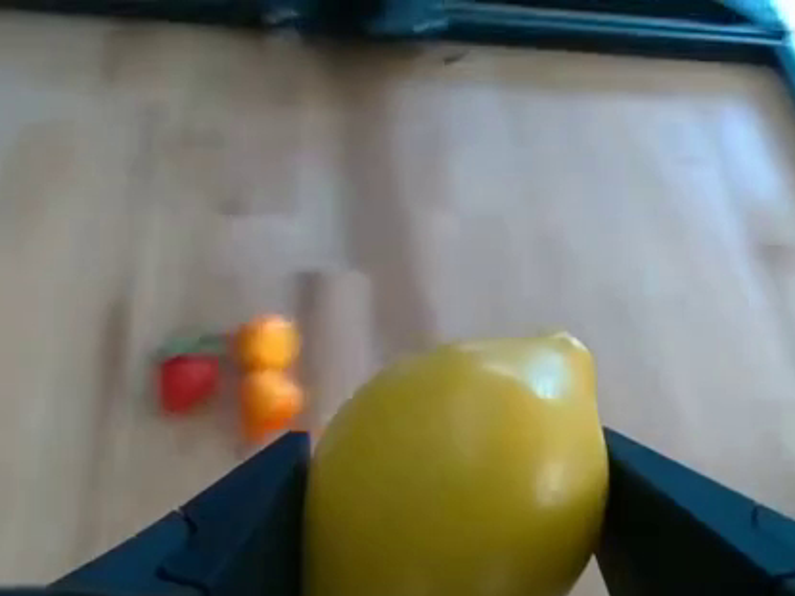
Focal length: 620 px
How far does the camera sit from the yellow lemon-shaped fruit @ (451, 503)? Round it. 0.08 meters
